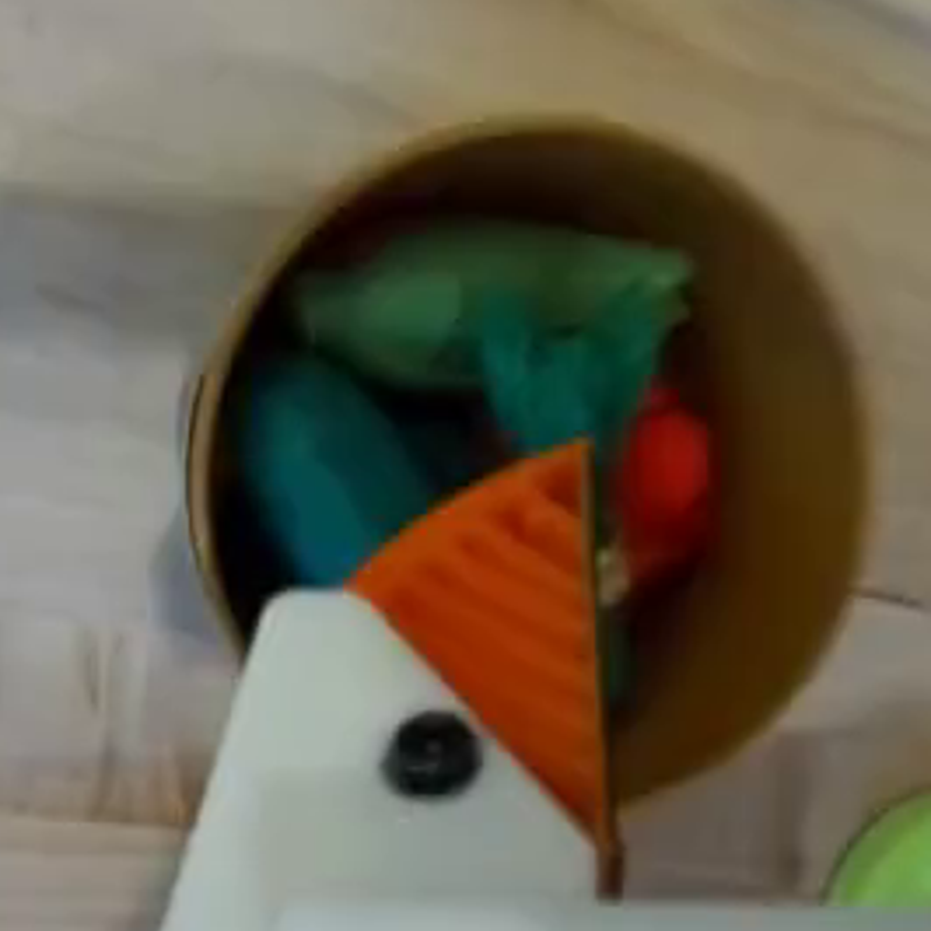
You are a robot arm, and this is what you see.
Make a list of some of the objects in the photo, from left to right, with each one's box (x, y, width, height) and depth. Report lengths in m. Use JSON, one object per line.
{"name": "brown round container", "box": [186, 119, 682, 683], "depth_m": 0.287}
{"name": "teal toy vegetable", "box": [234, 354, 207, 234], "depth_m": 0.231}
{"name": "teal toy vegetable", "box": [290, 220, 400, 168], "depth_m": 0.247}
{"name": "red toy vegetable", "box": [620, 385, 94, 199], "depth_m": 0.294}

